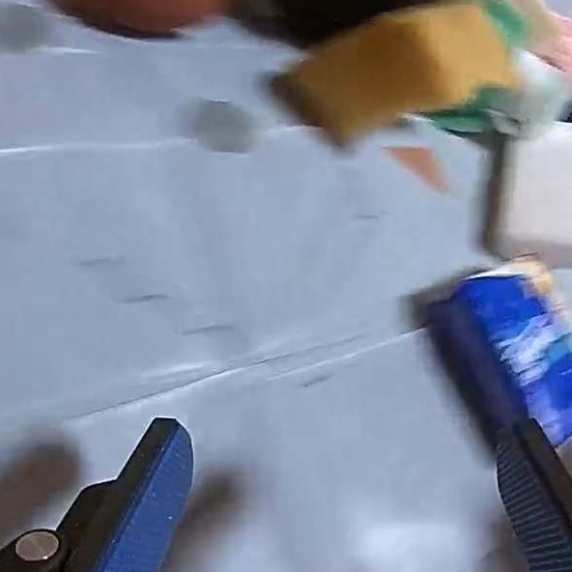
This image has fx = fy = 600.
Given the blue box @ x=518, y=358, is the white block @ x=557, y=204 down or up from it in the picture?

up

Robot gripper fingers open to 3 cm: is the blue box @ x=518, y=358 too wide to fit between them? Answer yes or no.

yes

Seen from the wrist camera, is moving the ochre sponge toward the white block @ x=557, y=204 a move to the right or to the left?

right

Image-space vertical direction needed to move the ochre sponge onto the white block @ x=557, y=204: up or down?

down

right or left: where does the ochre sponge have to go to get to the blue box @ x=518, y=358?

right

